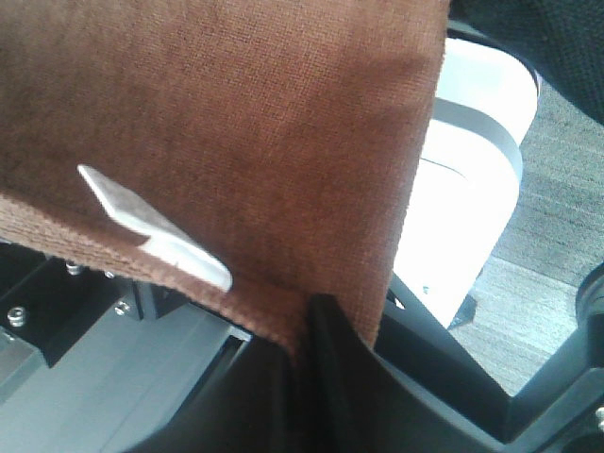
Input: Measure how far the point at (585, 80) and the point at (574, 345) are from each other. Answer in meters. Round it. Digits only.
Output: 0.11
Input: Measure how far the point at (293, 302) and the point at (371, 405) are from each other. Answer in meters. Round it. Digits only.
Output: 0.04
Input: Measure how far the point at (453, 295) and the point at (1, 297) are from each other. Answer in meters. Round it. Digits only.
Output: 0.40
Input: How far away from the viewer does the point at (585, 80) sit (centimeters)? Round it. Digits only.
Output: 16
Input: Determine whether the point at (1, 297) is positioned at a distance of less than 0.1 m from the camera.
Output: no
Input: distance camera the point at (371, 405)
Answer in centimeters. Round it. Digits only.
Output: 7
